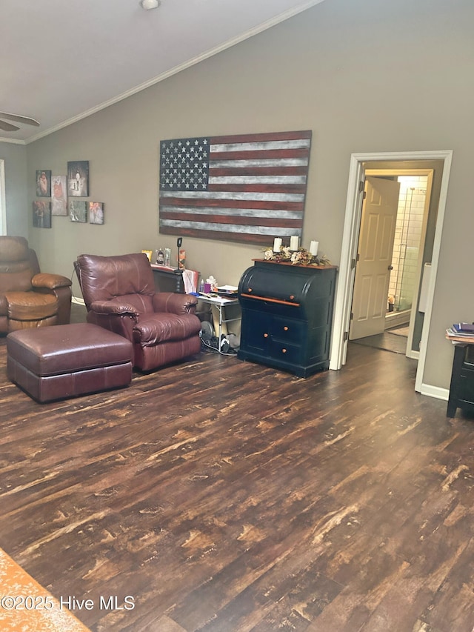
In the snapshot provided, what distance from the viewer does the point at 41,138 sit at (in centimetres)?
769

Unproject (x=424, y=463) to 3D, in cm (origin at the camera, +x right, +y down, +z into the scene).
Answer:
(113, 89, 307)

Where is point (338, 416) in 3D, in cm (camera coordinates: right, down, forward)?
(74, 74, 374)

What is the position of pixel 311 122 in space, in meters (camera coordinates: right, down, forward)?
(0.69, -1.80, 4.73)

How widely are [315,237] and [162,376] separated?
1936mm

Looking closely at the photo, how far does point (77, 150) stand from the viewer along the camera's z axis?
7.09 metres

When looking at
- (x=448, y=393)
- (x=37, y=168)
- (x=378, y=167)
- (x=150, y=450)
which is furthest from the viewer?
(x=37, y=168)

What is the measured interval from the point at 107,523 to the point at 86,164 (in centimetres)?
570

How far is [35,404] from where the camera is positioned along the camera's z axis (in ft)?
12.1

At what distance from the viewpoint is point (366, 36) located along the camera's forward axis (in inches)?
169

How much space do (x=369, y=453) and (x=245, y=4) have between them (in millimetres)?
3895

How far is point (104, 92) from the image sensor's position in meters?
6.14

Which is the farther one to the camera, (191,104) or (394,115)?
(191,104)

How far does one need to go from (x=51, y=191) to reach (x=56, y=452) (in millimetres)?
5656

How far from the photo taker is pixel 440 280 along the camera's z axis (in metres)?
4.11

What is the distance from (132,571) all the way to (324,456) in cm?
144

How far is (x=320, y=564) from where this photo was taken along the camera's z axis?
2145 mm

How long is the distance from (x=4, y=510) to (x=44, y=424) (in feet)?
3.28

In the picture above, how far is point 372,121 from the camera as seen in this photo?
14.3ft

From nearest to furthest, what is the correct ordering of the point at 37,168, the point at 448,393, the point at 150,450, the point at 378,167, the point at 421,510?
1. the point at 421,510
2. the point at 150,450
3. the point at 448,393
4. the point at 378,167
5. the point at 37,168

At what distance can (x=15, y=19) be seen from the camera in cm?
426

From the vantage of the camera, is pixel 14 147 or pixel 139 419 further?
pixel 14 147

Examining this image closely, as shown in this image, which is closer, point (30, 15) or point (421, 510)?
point (421, 510)
